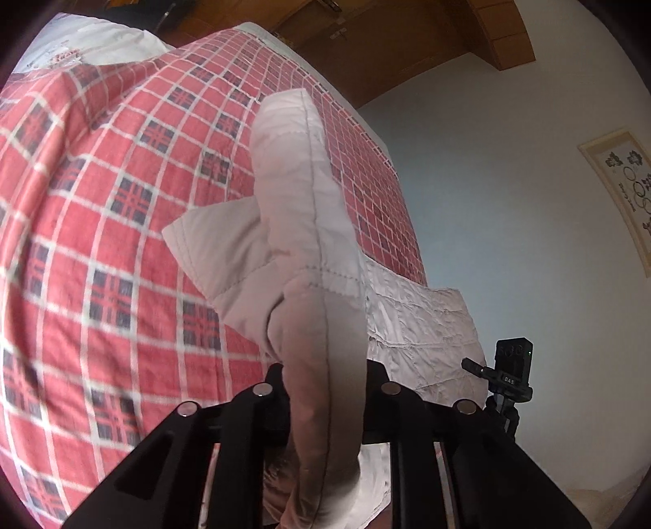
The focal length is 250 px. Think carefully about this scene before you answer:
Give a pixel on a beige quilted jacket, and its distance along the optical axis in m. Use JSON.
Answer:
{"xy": [305, 204], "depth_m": 0.076}

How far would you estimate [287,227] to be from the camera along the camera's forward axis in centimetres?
7.5

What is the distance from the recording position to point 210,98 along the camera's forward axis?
30.3cm

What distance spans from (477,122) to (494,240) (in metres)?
0.95

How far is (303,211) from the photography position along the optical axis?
0.07m

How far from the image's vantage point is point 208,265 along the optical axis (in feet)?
0.50

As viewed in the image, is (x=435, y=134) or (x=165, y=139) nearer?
(x=165, y=139)

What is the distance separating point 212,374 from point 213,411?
164 mm

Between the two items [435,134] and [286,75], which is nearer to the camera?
[286,75]

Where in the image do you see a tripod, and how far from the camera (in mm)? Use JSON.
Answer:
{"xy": [511, 370], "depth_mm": 336}

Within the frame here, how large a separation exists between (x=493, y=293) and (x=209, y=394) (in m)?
1.31

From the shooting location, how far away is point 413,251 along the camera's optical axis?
0.85 meters

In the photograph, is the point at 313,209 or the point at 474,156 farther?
the point at 474,156

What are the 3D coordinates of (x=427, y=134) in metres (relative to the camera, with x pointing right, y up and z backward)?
(0.793, 1.101, -1.594)

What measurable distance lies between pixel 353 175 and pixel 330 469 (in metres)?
0.67

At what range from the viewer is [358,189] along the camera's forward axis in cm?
62.5

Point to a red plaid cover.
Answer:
(102, 204)

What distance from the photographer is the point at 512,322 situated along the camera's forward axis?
3.169 feet

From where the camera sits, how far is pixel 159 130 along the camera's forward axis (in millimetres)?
221

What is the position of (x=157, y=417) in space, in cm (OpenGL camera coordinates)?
(-14.2, -11.9, -14.9)
